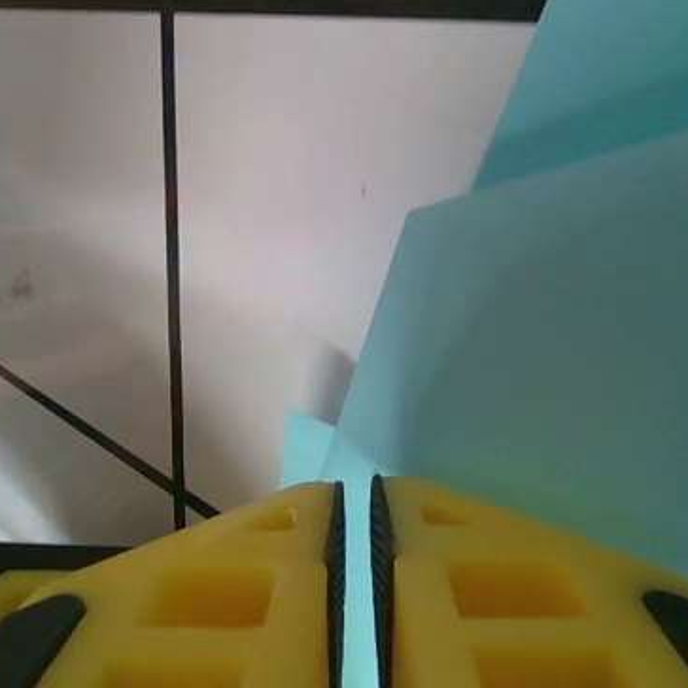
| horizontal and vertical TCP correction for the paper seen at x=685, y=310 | right by 34 millimetres, up by 31 millimetres |
